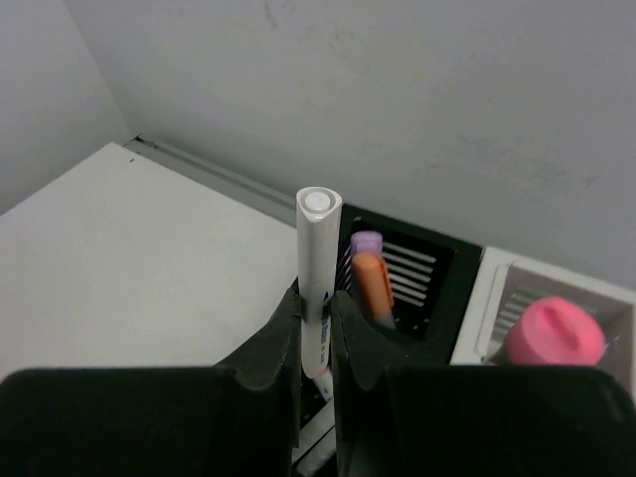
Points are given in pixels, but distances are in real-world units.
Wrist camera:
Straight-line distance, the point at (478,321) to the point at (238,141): 0.420 m.
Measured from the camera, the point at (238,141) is 0.543 m away.
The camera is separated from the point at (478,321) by 0.235 m.
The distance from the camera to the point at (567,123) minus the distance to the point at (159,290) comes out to -0.127 m.
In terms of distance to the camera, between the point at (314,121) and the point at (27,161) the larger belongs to the point at (27,161).
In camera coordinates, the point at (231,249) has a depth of 0.449 m.
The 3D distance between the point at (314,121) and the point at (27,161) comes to 0.474 m.
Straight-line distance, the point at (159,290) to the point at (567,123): 0.408 m.
